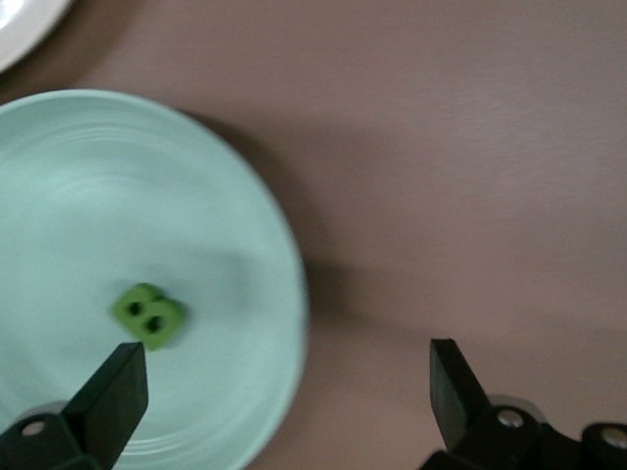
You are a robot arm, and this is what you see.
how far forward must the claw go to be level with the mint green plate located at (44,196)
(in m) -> The mint green plate located at (44,196): 0.077 meters.
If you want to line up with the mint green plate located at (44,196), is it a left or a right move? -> Left for the mint green plate located at (44,196).
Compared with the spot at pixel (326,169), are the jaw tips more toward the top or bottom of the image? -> The jaw tips are closer to the bottom edge than the spot at pixel (326,169).
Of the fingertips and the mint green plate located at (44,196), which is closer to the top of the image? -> The mint green plate located at (44,196) is closer to the top edge than the fingertips.
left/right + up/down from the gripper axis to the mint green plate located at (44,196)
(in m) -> Move 0.123 meters to the left and 0.040 meters up.
